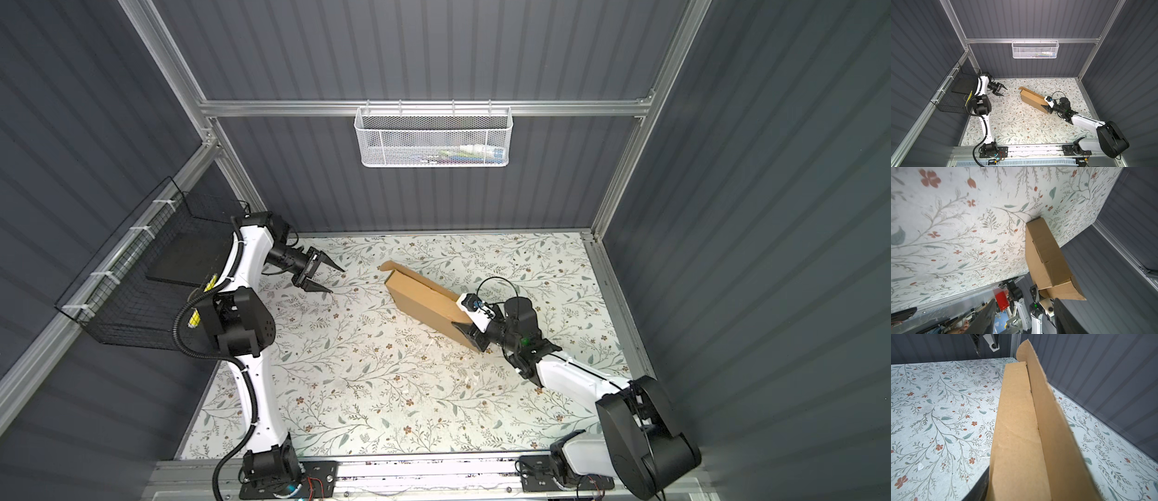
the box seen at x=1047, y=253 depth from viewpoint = 22 cm
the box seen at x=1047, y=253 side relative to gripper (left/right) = Right
